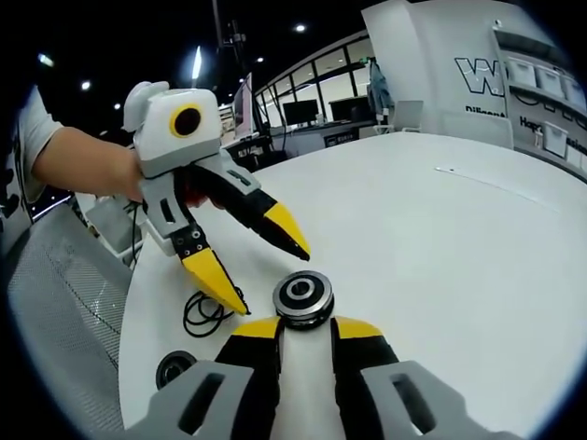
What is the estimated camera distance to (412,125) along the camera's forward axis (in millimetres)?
1734

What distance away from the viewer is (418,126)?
1672mm

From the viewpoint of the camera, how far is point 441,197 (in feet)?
0.722

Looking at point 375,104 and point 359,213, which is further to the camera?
point 375,104

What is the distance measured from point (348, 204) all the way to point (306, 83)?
15.453 ft

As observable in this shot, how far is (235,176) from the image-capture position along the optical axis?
0.536ft

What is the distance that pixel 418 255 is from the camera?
14.7 centimetres

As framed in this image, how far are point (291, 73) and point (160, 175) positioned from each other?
204.00 inches

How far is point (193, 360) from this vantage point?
0.090m

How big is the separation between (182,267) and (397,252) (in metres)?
0.250

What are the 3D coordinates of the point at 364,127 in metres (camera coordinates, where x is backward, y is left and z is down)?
(-2.102, -0.851, -1.138)

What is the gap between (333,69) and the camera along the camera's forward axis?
307.4 cm

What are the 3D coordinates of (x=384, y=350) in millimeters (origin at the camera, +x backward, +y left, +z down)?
(-60, -36, 53)

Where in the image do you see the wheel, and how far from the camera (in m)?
[302,297], 0.121 m

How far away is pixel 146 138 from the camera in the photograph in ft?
0.340

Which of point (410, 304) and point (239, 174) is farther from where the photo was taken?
point (239, 174)

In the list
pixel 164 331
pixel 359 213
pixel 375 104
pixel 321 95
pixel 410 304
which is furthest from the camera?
pixel 321 95

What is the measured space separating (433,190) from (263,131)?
637mm
